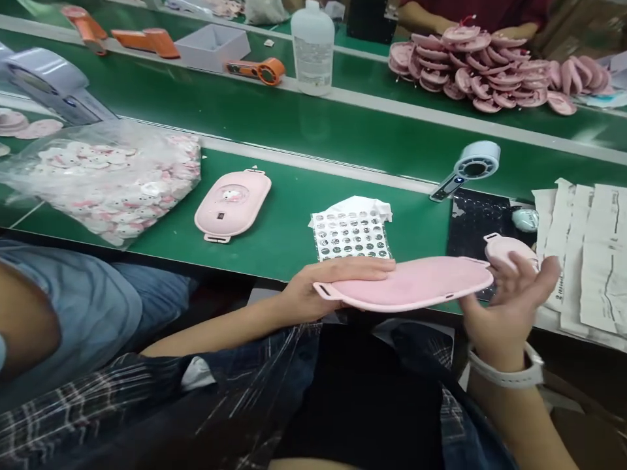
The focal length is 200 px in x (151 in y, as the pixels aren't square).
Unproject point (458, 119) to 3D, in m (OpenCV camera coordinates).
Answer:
(0.436, -0.461, 0.540)

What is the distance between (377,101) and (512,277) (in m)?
0.693

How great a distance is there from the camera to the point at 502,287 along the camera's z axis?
9.07 inches

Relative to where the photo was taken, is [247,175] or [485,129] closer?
[247,175]

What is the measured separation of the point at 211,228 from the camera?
0.364 meters

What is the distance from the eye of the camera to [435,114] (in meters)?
0.556

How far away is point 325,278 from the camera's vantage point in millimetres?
190

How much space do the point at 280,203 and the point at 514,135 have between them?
2.387 feet

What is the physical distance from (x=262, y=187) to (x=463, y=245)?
0.402m

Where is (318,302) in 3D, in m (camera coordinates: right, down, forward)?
(0.006, 0.086, 0.200)

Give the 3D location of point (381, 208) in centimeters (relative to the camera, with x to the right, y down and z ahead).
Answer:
(12.6, -6.5, 35.6)

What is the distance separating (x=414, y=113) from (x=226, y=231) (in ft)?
2.228

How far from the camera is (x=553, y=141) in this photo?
1.610 ft

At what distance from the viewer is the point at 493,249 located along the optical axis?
0.309m

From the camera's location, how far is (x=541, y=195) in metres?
0.353

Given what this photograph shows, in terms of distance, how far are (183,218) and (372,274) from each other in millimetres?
368

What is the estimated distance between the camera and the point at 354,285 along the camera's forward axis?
0.175 m

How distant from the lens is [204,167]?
446 mm

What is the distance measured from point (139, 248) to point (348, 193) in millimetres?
378
